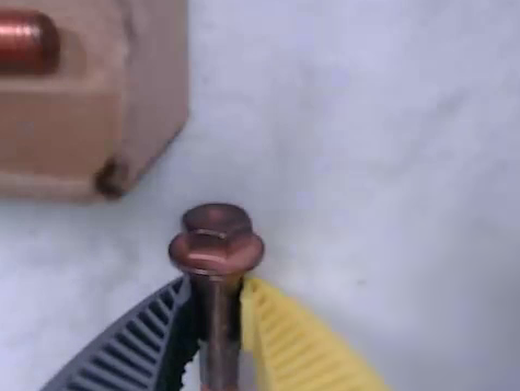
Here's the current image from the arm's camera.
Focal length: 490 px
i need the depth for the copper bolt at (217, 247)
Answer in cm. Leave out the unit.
10.4
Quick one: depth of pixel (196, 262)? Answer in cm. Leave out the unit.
10.5
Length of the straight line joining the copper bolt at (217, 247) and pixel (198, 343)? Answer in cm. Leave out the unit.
2.9
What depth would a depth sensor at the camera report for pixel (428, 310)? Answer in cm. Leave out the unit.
13.2
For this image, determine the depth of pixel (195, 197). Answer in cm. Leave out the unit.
12.7
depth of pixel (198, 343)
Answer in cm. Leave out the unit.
11.9
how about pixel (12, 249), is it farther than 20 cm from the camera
No
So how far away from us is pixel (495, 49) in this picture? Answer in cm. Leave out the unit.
11.3
